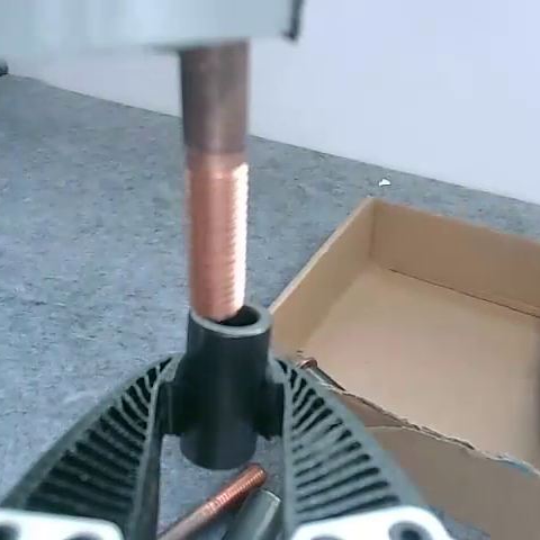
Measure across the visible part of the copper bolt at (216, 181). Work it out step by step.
Physical size ≈ 1.0 cm
Endpoints: (187, 181), (246, 181)
Size in pixels = 246 - 187 = 59 px
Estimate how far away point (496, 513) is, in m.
0.193
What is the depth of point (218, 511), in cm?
20.7
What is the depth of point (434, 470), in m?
0.197
